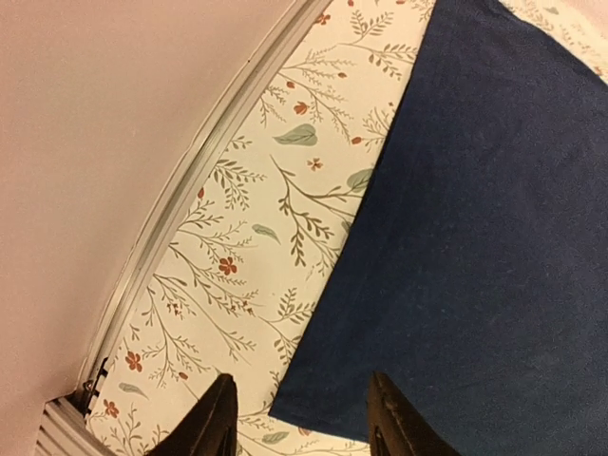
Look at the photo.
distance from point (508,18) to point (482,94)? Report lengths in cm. 12.3 cm
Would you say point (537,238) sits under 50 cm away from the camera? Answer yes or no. yes
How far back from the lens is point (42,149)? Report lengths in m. 0.138 m
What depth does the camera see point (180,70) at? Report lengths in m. 0.200 m
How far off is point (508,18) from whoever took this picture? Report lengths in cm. 25.1 cm
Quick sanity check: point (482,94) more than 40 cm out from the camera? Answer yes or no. no
